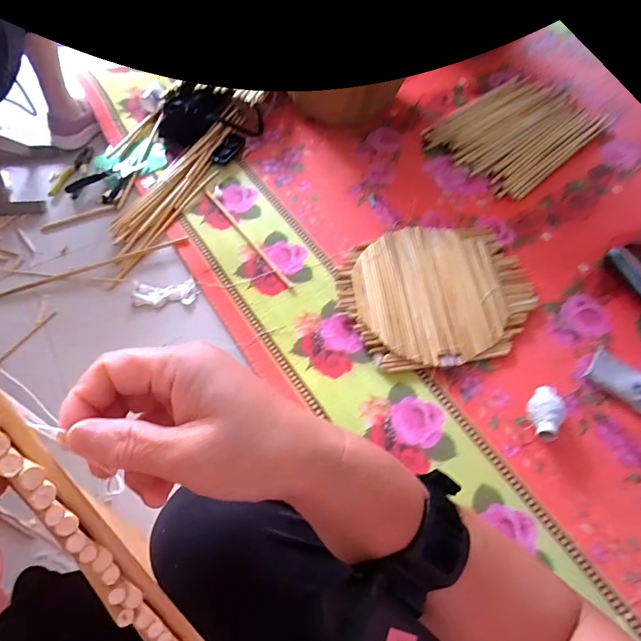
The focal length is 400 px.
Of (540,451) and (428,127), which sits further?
(428,127)

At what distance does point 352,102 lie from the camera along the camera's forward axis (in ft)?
3.512

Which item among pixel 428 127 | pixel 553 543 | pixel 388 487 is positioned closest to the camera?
pixel 388 487

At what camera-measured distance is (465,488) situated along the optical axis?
70.3 cm

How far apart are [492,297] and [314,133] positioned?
0.665 m

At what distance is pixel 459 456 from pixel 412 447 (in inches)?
3.35

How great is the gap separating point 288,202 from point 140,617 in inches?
36.81

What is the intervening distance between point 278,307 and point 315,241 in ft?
0.656

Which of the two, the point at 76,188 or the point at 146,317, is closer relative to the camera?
the point at 146,317

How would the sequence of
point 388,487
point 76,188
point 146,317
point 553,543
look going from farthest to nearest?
point 76,188
point 146,317
point 553,543
point 388,487

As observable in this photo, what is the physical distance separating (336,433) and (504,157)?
3.611 feet

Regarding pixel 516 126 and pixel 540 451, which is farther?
pixel 516 126

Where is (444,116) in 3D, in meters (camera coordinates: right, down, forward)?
(0.352, -0.578, 1.145)

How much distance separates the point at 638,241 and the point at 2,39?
1.354 metres

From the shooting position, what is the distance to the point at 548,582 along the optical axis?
0.829ft

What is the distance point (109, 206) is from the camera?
990 millimetres

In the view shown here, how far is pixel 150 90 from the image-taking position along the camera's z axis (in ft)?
3.676

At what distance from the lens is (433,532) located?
0.702 ft

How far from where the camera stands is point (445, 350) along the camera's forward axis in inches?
31.04

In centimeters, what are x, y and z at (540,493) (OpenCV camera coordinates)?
(38.8, 30.4, 71.0)

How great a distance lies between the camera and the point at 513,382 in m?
0.786

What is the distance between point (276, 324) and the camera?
84.4 centimetres

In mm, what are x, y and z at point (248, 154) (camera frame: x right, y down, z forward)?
(-191, -440, 1069)
